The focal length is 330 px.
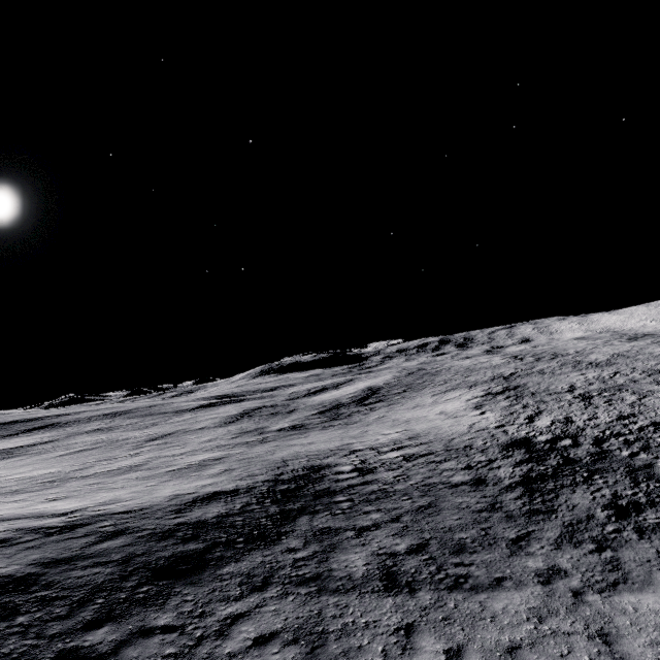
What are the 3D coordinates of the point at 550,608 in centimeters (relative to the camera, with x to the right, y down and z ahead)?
(538, 682, 806)

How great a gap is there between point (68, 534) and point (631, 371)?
4820 cm

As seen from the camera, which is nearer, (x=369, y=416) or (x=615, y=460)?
(x=615, y=460)

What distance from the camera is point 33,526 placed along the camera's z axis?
43.7ft

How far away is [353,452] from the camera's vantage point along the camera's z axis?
22719mm

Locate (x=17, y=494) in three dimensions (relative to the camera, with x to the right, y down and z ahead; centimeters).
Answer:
(-1753, 921, 1848)

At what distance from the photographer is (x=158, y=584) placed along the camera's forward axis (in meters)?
9.50

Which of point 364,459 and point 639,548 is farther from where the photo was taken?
point 364,459

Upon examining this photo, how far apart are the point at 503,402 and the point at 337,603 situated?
29408 millimetres

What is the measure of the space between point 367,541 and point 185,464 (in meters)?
16.5

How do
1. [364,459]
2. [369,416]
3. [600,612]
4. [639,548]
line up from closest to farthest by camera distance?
[600,612] → [639,548] → [364,459] → [369,416]

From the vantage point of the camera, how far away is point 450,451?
2070 centimetres

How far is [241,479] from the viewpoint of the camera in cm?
1888

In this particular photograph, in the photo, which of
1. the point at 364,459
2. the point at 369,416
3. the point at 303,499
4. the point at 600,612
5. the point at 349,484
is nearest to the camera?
the point at 600,612

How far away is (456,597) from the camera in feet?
28.3

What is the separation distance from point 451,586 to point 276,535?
6.15 m

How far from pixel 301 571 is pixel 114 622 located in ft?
15.7

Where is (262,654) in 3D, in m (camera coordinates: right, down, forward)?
(-1.44, 6.93, 7.05)

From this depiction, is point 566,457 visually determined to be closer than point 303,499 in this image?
No

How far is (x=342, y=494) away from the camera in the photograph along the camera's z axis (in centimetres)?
1570

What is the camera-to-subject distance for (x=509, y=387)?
130 feet

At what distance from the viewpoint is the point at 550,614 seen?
7902 mm

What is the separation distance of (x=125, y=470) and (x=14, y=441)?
143 feet
